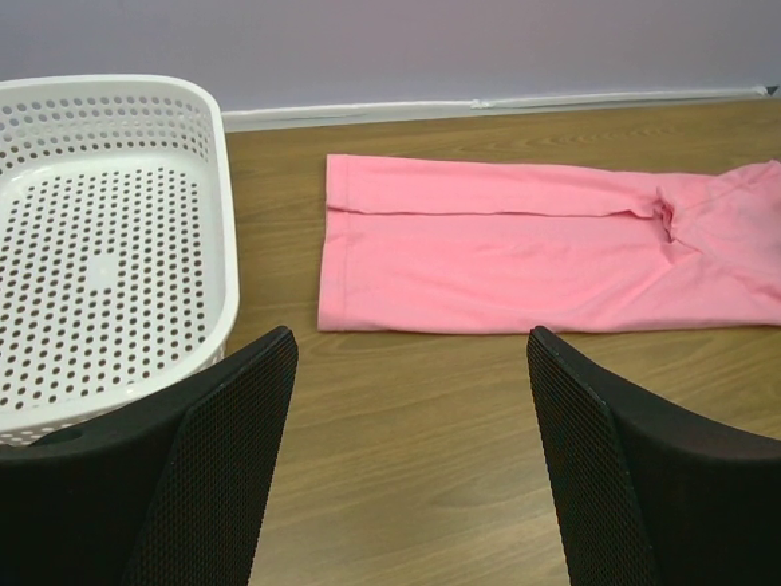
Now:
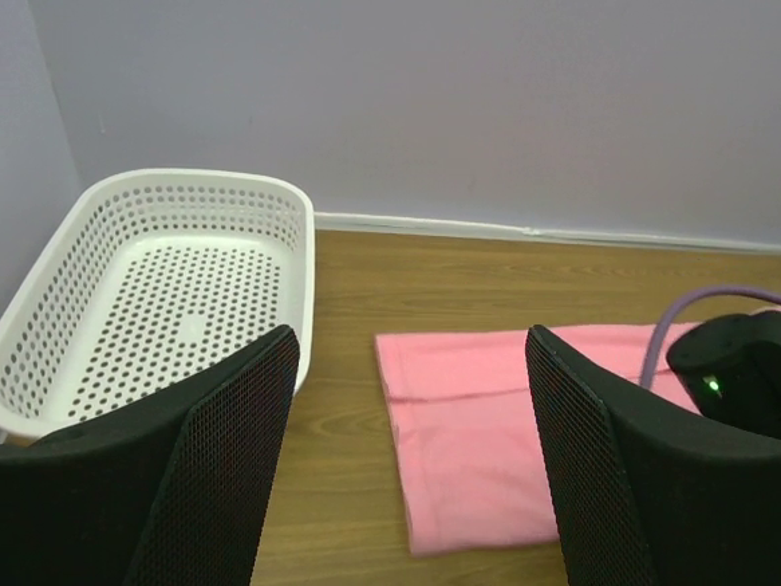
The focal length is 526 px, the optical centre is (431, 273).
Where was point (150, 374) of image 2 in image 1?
[61, 333]
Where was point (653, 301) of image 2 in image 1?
[617, 167]
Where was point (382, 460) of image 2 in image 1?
[343, 386]
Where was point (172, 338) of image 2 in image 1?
[80, 286]
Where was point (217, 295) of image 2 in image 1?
[127, 228]
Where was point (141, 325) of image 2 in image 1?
[39, 276]
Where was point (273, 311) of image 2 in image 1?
[197, 237]
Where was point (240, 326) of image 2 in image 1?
[160, 260]
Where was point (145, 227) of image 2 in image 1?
[19, 156]
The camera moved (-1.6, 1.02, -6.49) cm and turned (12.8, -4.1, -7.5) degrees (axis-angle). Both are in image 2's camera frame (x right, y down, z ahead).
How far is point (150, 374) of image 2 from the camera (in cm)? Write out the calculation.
In image 1: (61, 333)
Lens distortion: small
With the camera's turn undone = (61, 333) rotated by (-12.8, 4.1, 7.5) degrees = (89, 404)
Shift in x = 89 − 150 = -61 px
Pixels from centre = 89 − 431 = -342 px
Depth = (focal length × move right − pixels from centre × move ahead) ÷ shift = (526 × (-1.6) − (-342) × (-6.49)) ÷ (-61) = (-841.6 − 2219.58) ÷ (-61) = -3061.18 ÷ (-61) = 50.2 cm
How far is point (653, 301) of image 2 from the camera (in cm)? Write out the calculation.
In image 1: (617, 167)
Lens distortion: small
With the camera's turn undone = (617, 167) rotated by (-12.8, 4.1, 7.5) degrees = (662, 312)
Shift in y = 312 − 301 = 11 px
Pixels from centre = 312 − 273 = 39 px
Depth = (focal length × move down − pixels from centre × move ahead) ÷ shift = (526 × 1.02 − 39 × (-6.49)) ÷ 11 = (536.52 − (-253.11)) ÷ 11 = 789.63 ÷ 11 = 71.8 cm
